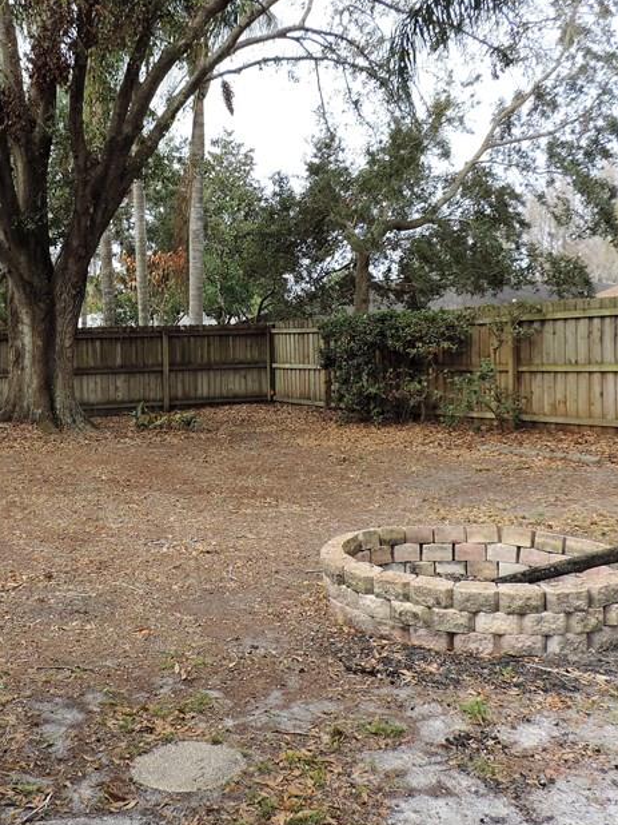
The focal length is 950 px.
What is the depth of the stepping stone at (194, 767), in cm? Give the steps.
Opposite edges: (130, 767), (244, 767)
True size ≈ 39.0 cm
Apparent size = 244 - 130 = 114 px
Depth = focal length * true size / apparent size = 950 * 39.0 / 114 = 325.0 cm
